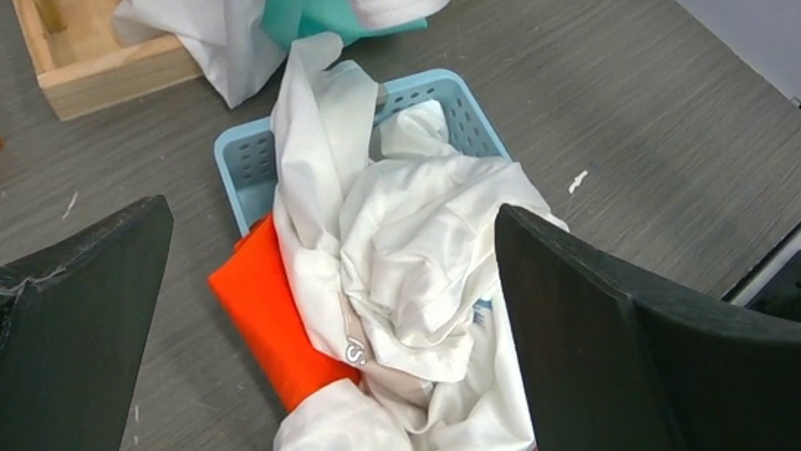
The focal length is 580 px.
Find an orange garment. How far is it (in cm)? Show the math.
Location: (249, 285)
Opposite edges: (237, 245), (318, 389)
Size in the image = sqrt((318 - 237)^2 + (389 - 245)^2) = 165 px
Actual size: about 9.8 cm
Depth = focal length * actual size / size in the image = 580 * 9.8 / 165 = 34.4 cm
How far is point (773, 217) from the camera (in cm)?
54.4
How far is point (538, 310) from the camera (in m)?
0.118
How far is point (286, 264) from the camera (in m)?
0.360
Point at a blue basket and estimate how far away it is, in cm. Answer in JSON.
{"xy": [246, 145], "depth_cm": 43.5}
